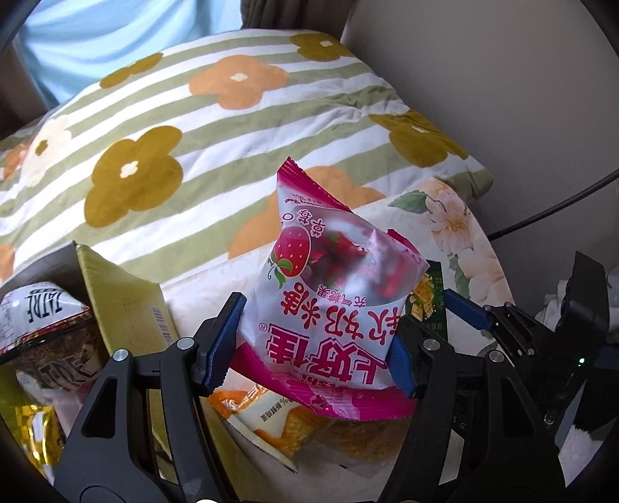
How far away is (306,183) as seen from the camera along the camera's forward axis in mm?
112

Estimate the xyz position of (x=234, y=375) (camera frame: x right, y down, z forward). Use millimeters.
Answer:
(-70, 130, 187)

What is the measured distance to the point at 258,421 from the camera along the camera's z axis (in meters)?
0.133

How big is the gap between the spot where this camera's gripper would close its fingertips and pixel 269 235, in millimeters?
263

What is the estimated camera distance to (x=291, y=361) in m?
0.089

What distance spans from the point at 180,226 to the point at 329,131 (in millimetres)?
399

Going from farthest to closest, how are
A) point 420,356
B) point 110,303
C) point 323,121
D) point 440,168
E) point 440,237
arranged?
1. point 323,121
2. point 440,168
3. point 440,237
4. point 110,303
5. point 420,356

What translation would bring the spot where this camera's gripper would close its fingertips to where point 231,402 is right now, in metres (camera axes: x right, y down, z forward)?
(-0.060, 0.094, 0.013)

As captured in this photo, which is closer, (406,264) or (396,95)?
(406,264)

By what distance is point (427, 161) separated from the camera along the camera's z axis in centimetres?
50.5

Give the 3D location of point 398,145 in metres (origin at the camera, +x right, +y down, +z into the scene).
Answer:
(0.212, -0.215, 0.508)

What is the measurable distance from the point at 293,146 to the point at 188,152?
0.245m

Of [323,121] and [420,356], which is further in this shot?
[323,121]

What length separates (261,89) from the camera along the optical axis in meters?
0.571

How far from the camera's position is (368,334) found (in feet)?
0.285

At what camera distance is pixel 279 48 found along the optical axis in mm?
662

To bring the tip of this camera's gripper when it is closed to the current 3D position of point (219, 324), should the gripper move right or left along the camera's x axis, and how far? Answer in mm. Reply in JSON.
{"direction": "left", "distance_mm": 35}

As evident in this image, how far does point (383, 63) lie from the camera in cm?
79.2

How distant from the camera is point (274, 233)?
0.384 metres

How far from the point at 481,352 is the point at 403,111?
663 millimetres

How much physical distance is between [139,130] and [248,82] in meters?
0.337

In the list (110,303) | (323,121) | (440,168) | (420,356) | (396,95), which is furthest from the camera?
(396,95)

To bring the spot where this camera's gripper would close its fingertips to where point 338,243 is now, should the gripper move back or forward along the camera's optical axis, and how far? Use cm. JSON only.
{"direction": "back", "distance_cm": 3.3}

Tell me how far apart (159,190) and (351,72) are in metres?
0.687

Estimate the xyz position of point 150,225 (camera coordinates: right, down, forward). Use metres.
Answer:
(-0.309, -0.021, 0.391)

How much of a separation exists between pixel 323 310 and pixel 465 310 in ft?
0.524

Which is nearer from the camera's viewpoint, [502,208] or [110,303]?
[110,303]
